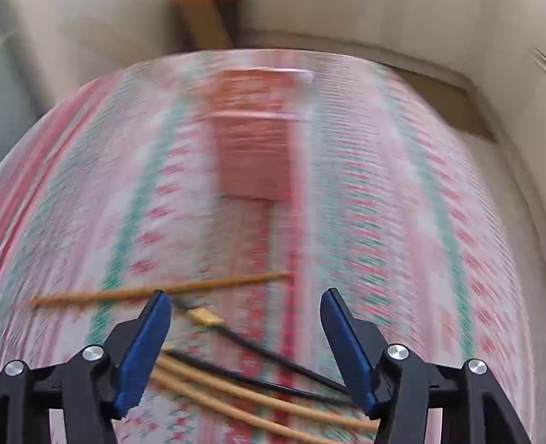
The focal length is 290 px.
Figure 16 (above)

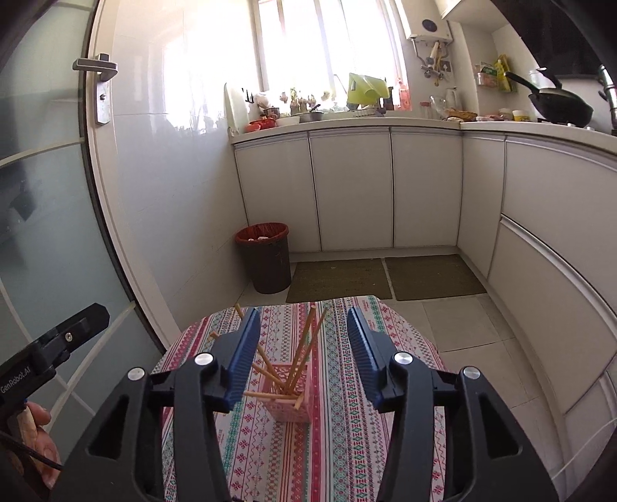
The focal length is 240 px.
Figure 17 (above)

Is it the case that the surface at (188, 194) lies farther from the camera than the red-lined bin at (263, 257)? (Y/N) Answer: N
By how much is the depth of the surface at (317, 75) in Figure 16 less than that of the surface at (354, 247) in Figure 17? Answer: 89.4 cm
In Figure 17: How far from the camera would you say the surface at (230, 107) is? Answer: Around 102.8 cm
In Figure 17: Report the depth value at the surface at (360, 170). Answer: Around 109.4 cm
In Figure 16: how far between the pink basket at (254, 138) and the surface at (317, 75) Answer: Around 26.4 cm
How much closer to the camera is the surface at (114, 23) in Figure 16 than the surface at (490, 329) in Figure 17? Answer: 20.0 cm
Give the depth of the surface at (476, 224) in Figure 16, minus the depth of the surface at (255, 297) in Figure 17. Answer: -91.5 cm
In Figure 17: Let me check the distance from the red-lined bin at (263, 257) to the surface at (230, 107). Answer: Around 80.8 cm
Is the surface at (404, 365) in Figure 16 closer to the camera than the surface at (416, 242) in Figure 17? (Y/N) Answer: Y
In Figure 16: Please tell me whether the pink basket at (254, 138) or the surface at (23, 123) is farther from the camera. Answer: The surface at (23, 123)
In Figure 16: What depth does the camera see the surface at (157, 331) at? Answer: Around 9.3 cm
